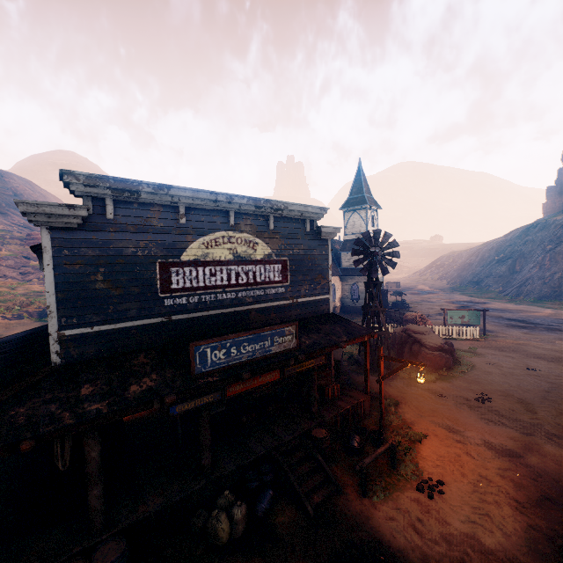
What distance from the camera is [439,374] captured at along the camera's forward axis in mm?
16078

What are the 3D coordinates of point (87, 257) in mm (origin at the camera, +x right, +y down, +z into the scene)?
(-4966, -619, 7207)

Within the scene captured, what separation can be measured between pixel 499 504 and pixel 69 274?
41.5 ft

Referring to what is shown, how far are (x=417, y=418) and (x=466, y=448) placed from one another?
2.09m

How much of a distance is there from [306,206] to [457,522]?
34.8 ft

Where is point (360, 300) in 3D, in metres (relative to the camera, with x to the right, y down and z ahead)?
(9.93, 2.39, 35.50)

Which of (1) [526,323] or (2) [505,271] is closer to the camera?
(1) [526,323]

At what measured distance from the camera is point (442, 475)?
8578 mm

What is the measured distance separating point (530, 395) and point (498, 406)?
247cm

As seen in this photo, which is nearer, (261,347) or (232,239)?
(261,347)

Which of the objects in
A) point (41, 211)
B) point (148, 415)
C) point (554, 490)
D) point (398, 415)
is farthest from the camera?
point (398, 415)

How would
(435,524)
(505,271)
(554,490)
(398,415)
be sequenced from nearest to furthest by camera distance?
(435,524) → (554,490) → (398,415) → (505,271)

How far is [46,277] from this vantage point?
669 centimetres

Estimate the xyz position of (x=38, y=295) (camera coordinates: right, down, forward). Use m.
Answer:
(-28.35, 1.59, 32.81)

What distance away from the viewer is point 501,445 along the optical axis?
9.81 meters

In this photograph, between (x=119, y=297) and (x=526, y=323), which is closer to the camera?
(x=119, y=297)

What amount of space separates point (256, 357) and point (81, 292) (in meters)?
4.85

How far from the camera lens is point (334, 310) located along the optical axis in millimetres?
36250

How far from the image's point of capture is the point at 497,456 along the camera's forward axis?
9328 mm

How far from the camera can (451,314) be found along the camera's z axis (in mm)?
24250

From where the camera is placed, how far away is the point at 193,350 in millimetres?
6926

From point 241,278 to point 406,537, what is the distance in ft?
27.2

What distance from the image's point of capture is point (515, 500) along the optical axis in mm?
7613
